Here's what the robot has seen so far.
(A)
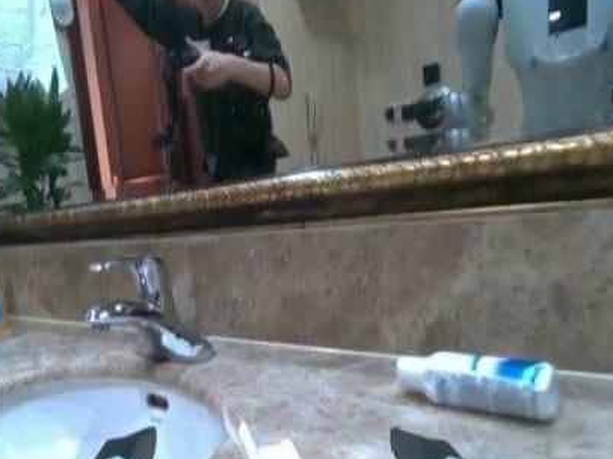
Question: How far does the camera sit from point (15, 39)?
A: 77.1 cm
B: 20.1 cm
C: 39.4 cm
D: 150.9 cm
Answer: D

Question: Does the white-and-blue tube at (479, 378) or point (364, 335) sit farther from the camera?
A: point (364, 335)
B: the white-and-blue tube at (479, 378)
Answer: A

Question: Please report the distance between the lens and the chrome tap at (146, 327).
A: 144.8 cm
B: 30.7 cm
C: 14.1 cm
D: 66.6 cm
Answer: D

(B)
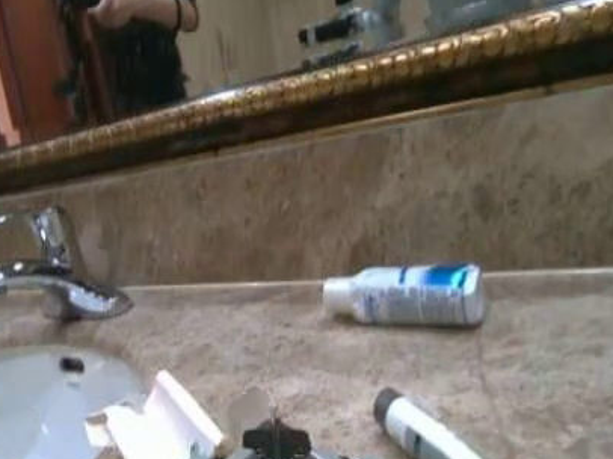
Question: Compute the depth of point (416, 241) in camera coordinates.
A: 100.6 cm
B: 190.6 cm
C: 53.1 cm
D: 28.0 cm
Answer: C

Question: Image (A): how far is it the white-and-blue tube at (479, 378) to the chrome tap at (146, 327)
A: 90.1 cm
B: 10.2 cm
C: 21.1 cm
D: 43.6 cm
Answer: D

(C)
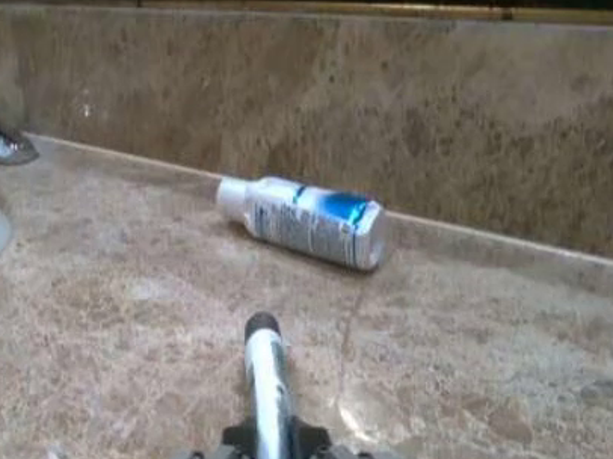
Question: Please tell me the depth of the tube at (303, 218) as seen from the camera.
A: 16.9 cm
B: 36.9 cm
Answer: B

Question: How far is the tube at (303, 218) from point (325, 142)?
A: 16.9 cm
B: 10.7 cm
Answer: B

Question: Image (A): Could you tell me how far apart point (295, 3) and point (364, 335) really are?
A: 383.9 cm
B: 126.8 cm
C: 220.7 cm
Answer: C

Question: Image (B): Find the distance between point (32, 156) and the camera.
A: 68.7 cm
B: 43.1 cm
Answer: A

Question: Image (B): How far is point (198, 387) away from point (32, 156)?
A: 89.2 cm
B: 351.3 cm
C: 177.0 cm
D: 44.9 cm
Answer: D

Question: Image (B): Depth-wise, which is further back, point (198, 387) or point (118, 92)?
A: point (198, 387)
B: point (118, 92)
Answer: B

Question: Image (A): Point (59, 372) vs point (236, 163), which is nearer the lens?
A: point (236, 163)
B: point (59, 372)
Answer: B

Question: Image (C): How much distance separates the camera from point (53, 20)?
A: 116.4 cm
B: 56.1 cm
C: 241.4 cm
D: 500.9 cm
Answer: B

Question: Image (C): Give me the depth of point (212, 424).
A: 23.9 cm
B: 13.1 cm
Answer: A

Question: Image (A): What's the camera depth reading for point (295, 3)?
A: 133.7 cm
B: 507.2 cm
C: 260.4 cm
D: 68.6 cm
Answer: C

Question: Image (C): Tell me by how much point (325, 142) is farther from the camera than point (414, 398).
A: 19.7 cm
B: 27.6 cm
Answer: A

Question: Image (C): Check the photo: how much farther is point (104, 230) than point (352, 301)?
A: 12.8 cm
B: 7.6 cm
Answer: B

